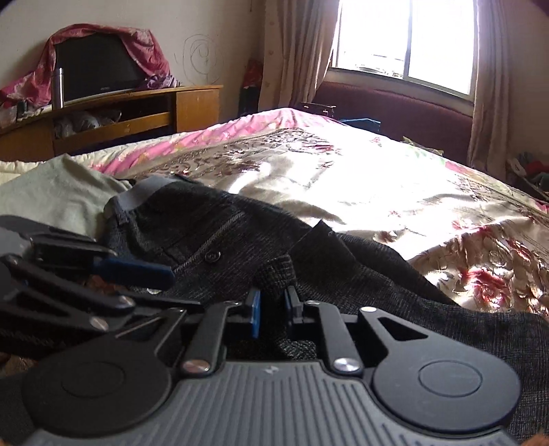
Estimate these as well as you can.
**Question:** Which is nearer in depth, the point at (241, 30) or the point at (170, 326)? Use a full sentence.
**Answer:** Checking the point at (241, 30) against the point at (170, 326), the one with less depth is the point at (170, 326).

**Question:** How far does the camera sit from the pale blanket at (58, 192)? Use a full sentence.
**Answer:** The camera is separated from the pale blanket at (58, 192) by 26cm.

**Question:** depth check: the point at (87, 182) beyond the point at (281, 119)? Yes or no?
**Answer:** No.

**Question:** Would you say the point at (206, 207) or the point at (292, 23) is farther from the camera? Use a full sentence.
**Answer:** Of the point at (206, 207) and the point at (292, 23), the one with the larger depth is the point at (292, 23).

**Question:** Camera-to-point at (343, 51) range? Use a full sentence.
**Answer:** The camera's distance to the point at (343, 51) comes out to 197cm.

**Question:** how far between the point at (343, 51) and the pale blanket at (58, 192)
Use a full sentence.
**Answer:** The real-world distance between the point at (343, 51) and the pale blanket at (58, 192) is approximately 262cm.

